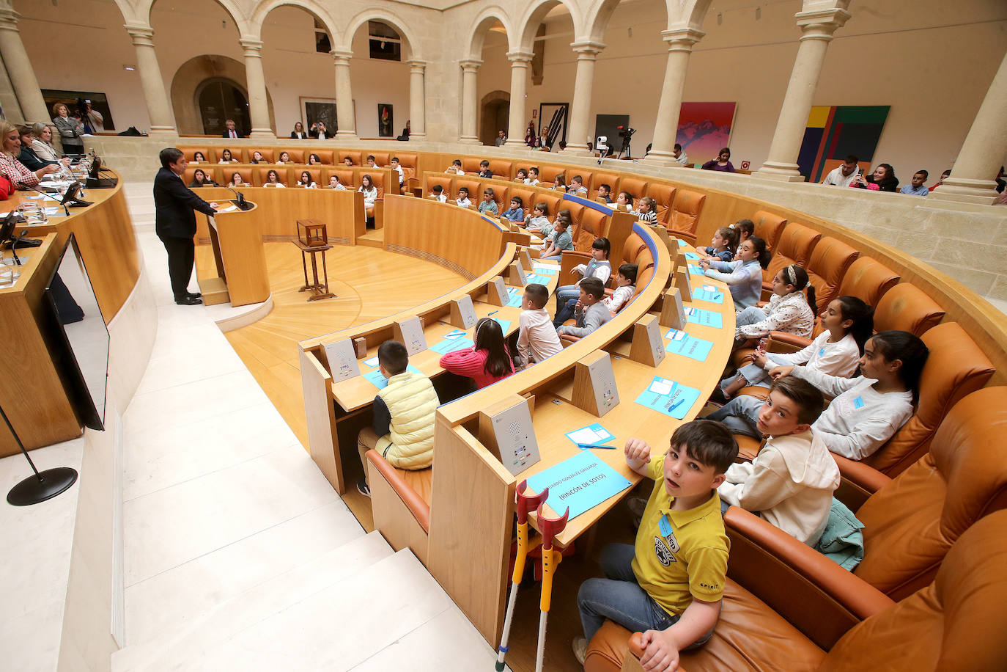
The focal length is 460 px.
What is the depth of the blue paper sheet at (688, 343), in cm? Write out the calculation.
Edges: (664, 337), (710, 350)
True size ~ 29.2 cm
Size in pixels = sqrt((710 - 664)**2 + (350 - 337)**2) = 48 px
Depth = focal length * true size / size in pixels = 460 * 29.2 / 48 = 279.8 cm
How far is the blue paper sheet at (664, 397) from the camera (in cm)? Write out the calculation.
Edges: (635, 401), (700, 392)
True size ~ 31.4 cm
Size in pixels = sqrt((700 - 635)**2 + (401 - 392)**2) = 66 px
Depth = focal length * true size / size in pixels = 460 * 31.4 / 66 = 218.8 cm
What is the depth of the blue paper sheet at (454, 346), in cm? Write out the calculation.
Edges: (430, 350), (471, 339)
True size ~ 26.9 cm
Size in pixels = sqrt((471 - 430)**2 + (350 - 339)**2) = 42 px
Depth = focal length * true size / size in pixels = 460 * 26.9 / 42 = 294.6 cm
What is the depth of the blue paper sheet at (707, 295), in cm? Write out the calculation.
Edges: (693, 290), (723, 296)
True size ~ 25.2 cm
Size in pixels = sqrt((723 - 693)**2 + (296 - 290)**2) = 31 px
Depth = focal length * true size / size in pixels = 460 * 25.2 / 31 = 373.9 cm
